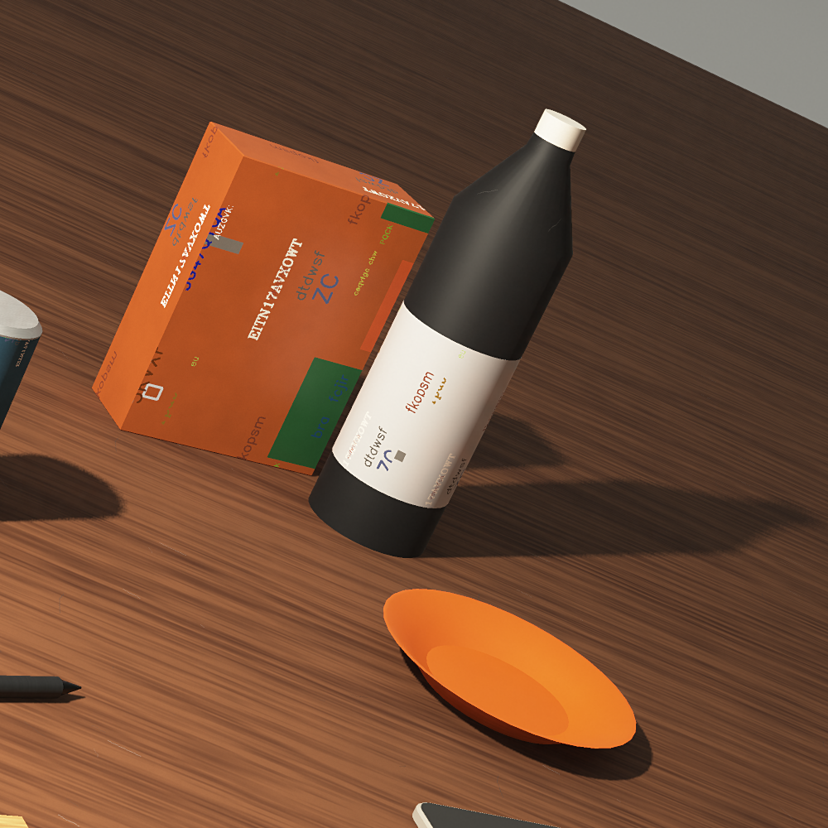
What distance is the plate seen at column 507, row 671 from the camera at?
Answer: roughly 1.41 m
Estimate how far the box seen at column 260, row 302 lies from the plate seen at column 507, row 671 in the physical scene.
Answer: roughly 0.30 m
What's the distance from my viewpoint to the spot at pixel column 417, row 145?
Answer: roughly 2.93 m
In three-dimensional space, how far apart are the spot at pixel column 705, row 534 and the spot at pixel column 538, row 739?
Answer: roughly 0.61 m
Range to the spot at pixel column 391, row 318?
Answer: roughly 2.07 m
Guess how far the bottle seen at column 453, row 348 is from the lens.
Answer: roughly 1.46 m
